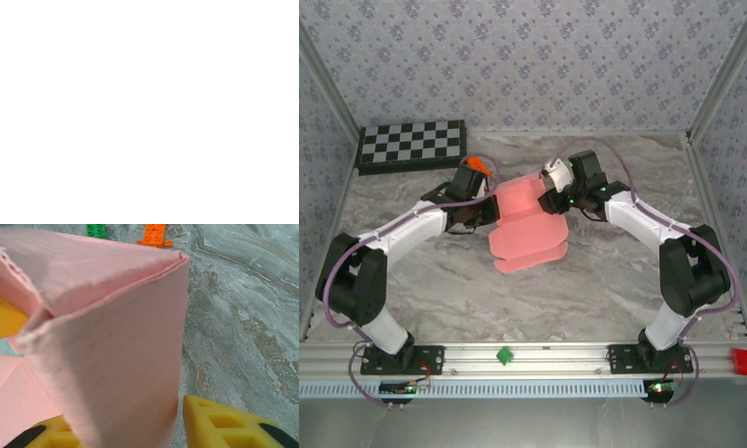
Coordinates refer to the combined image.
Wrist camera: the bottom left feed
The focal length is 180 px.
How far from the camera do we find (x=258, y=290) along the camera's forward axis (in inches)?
10.05

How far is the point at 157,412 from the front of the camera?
82 millimetres

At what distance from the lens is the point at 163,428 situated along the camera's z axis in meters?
0.09

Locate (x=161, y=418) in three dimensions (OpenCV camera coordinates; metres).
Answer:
(0.005, 0.039, 0.087)

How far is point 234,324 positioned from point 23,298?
23.3 centimetres

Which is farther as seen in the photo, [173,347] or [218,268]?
[218,268]

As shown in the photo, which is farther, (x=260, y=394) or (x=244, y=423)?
(x=260, y=394)

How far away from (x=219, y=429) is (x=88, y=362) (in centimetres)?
4.9

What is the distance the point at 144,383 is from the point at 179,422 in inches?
6.55

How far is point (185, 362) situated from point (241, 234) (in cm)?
23.5

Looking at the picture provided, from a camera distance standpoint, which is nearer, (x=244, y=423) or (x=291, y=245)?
(x=244, y=423)

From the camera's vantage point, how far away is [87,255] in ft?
0.20

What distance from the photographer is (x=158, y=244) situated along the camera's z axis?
11.27 inches

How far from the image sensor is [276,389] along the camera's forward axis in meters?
0.21

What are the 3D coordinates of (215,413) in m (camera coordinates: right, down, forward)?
(0.026, 0.031, 0.072)

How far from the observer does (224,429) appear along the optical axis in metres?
0.06

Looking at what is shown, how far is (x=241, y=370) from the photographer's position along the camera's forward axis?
0.722ft
